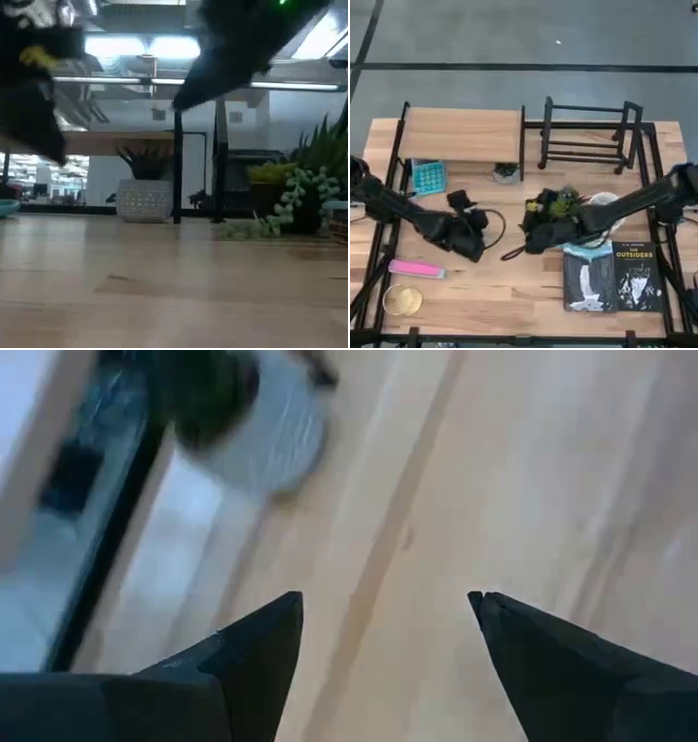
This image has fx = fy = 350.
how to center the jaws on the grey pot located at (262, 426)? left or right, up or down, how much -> left 6.6 cm / up 5.3 cm
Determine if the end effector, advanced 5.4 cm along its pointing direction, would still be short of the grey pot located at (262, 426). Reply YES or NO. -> YES
